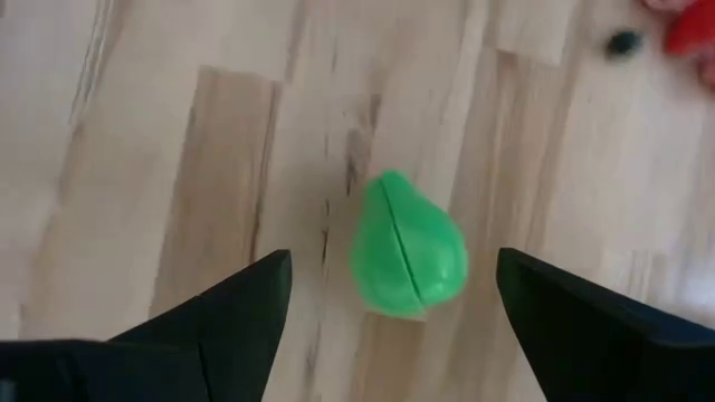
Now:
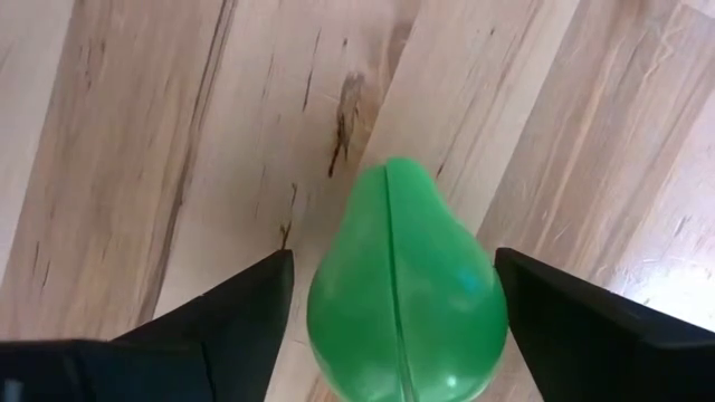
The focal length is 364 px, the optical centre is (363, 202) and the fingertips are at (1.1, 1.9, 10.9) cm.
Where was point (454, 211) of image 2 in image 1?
[430, 201]
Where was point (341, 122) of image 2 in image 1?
[349, 159]
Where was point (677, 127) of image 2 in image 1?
[555, 131]
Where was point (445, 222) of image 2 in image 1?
[425, 203]
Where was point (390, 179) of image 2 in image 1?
[385, 184]
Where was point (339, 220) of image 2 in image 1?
[358, 221]
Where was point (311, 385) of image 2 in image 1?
[359, 334]
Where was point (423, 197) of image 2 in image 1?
[406, 189]
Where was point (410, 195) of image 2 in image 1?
[398, 189]
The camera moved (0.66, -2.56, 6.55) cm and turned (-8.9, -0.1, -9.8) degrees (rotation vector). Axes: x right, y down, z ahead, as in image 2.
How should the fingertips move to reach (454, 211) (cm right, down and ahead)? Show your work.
Match in image 1: (430, 201)
Lens distortion: small
Without the rotation = (430, 201) rotated by (8.9, 0.1, 9.8) degrees = (435, 156)
Disparity in y = 156 − 211 = -55 px
Pixels from centre = 156 − 202 = -46 px
Depth = (focal length × move down − pixels from centre × move ahead) / disparity = (364 × (-2.56) − (-46) × 6.55) / (-55) = (-931.84 − (-301.3)) / (-55) = -630.54 / (-55) = 11.5 cm
Right of the camera = (x − centre x) × depth / focal length = (454 − 363) × 11.5 / 364 = 2.9 cm
Down from the camera = (y − centre y) × depth / focal length = (211 − 202) × 11.5 / 364 = 0.3 cm
Offset = (right, down, depth) − fingertips = (2.9, 0.3, 11.5) − (1.1, 1.9, 10.9) = (1.8, -1.6, 0.6) cm
If I closed now, would that point be between the fingertips? maybe
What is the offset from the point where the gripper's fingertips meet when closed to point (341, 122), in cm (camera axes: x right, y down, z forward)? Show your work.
Match in image 1: (349, 159)
Lens distortion: small
Without the rotation = (349, 159) rotated by (8.9, 0.1, 9.8) degrees = (362, 99)
Disparity in y = 99 − 122 = -23 px
Pixels from centre = 99 − 202 = -103 px
Depth = (focal length × move down − pixels from centre × move ahead) / disparity = (364 × (-2.56) − (-103) × 6.55) / (-23) = (-931.84 − (-674.65)) / (-23) = -257.19 / (-23) = 11.2 cm
Right of the camera = (x − centre x) × depth / focal length = (341 − 363) × 11.2 / 364 = -0.7 cm
Down from the camera = (y − centre y) × depth / focal length = (122 − 202) × 11.2 / 364 = -2.5 cm
Offset = (right, down, depth) − fingertips = (-0.7, -2.5, 11.2) − (1.1, 1.9, 10.9) = (-1.8, -4.4, 0.3) cm
If I closed now, would that point be between the fingertips? no
